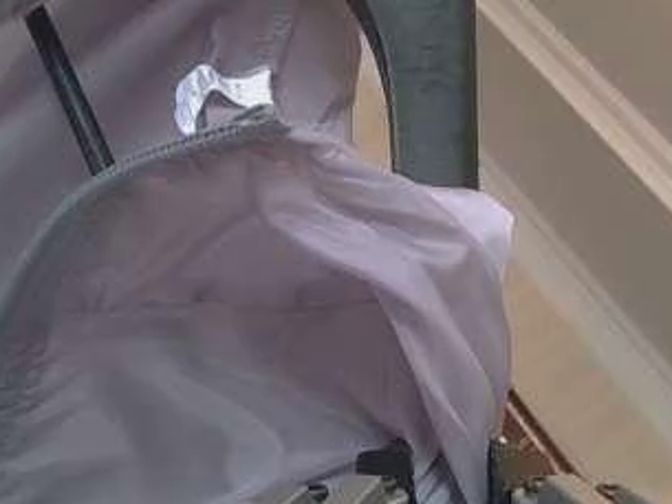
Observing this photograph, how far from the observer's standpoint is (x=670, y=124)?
2722 millimetres

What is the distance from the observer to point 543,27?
123.10 inches

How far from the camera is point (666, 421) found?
338.1cm

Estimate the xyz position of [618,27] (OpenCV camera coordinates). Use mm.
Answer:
(908, -723, 2719)

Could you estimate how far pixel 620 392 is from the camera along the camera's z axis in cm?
347.9

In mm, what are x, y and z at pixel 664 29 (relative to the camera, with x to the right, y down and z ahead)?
(976, -663, 2502)

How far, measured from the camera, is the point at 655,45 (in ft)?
8.472

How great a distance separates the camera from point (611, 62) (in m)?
2.849

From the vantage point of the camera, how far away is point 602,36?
2825 mm

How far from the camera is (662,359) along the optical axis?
342.2 cm

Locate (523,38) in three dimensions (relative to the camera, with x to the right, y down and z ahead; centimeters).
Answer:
(69.3, -78.8, 315.0)

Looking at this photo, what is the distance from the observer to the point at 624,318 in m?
3.529
